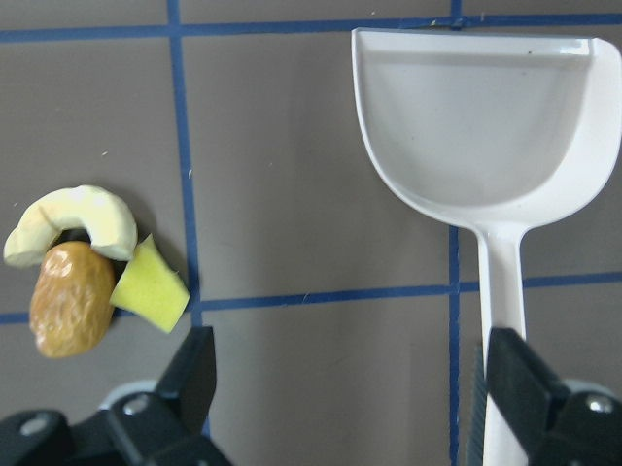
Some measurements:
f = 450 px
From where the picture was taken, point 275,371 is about 411 mm away.
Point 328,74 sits 383 mm from the camera.
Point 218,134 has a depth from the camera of 379 mm.
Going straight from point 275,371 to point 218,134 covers 217 mm.
